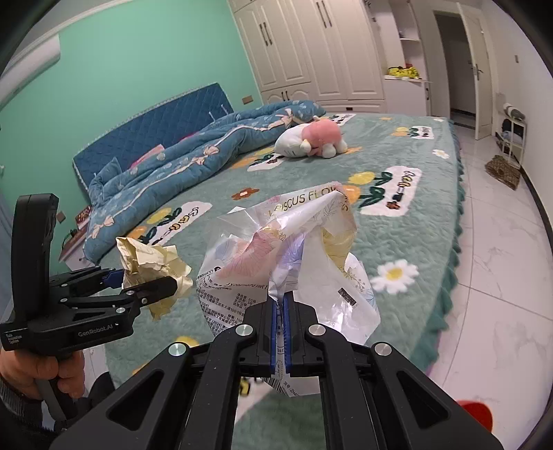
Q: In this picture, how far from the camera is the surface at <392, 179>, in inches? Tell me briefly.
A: Close to 18.6 inches.
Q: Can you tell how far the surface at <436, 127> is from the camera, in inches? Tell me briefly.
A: Somewhere near 28.3 inches.
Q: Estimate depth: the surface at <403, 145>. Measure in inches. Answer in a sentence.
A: The depth is 24.2 inches.
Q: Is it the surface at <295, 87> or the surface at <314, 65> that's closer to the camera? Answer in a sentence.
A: The surface at <314, 65> is nearer the lens.
